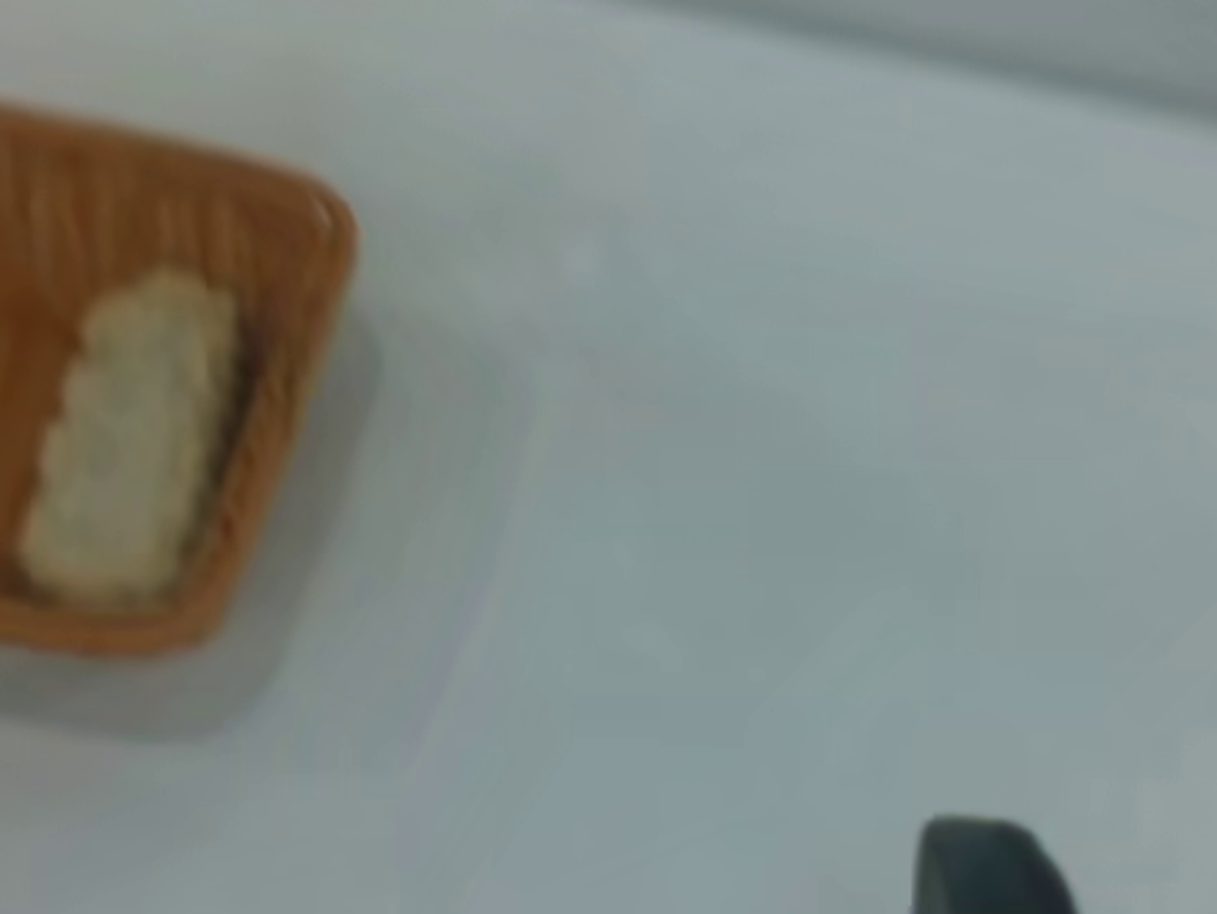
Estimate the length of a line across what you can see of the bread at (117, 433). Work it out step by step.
Actual size ≈ 6.3 cm
Edge pixels: (60, 414), (219, 467)
Size in the image = √((219 − 60)² + (467 − 414)²) = 168 px
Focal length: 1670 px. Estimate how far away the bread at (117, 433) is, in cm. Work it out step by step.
Depth = focal length × actual size ÷ size in the image = 1670 × 6.3 ÷ 168 = 62.6 cm
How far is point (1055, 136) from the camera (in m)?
0.769
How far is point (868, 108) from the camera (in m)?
0.773
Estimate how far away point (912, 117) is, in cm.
77.2
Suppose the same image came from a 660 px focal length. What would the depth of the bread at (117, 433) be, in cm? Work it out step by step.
Depth = focal length × actual size ÷ size in the image = 660 × 6.3 ÷ 168 = 24.8 cm
